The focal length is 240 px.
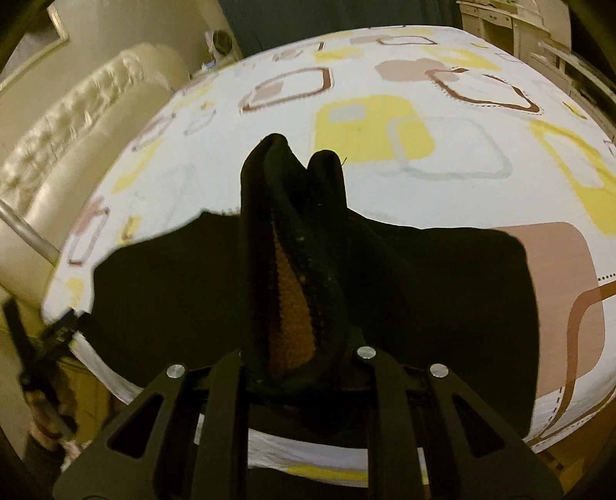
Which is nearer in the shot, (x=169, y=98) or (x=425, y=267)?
(x=425, y=267)

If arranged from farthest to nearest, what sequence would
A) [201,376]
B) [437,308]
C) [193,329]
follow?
[193,329] > [437,308] > [201,376]

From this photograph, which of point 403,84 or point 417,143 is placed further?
point 403,84

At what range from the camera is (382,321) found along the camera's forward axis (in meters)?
0.168

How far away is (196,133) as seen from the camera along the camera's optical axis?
21.67 inches

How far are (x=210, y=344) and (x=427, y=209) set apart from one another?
0.268 metres

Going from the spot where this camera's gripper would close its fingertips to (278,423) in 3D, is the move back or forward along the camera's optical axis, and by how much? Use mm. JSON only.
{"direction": "forward", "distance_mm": 30}

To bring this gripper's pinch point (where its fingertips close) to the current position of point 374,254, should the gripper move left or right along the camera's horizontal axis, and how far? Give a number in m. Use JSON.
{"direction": "right", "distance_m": 0.054}

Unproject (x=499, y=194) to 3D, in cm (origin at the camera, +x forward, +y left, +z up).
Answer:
(20.4, -22.5, 6.3)

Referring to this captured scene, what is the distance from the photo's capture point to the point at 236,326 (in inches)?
8.60

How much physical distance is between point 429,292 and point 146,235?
45.6 centimetres

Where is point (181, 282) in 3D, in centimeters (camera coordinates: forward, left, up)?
(26.5, 15.9, -4.3)

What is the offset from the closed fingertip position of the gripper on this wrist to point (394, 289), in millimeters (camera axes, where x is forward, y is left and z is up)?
(46, -67, 4)

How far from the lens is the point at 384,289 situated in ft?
0.583

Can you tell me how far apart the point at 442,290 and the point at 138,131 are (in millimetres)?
1484

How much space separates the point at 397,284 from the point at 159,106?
1.616m

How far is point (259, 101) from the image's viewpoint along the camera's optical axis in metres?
0.522

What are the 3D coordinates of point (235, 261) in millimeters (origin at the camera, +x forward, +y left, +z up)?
(244, 77, -14)

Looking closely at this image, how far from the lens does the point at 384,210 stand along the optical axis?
24.3 centimetres

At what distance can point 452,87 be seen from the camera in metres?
0.340

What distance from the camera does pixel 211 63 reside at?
1.422 metres

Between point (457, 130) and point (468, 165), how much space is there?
0.084 m

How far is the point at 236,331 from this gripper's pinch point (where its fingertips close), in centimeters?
12.1

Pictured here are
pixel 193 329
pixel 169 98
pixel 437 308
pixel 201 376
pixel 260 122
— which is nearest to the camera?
pixel 201 376

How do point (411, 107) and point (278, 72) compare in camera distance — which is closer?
point (411, 107)

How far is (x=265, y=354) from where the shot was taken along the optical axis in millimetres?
75

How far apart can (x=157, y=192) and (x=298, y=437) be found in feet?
1.730
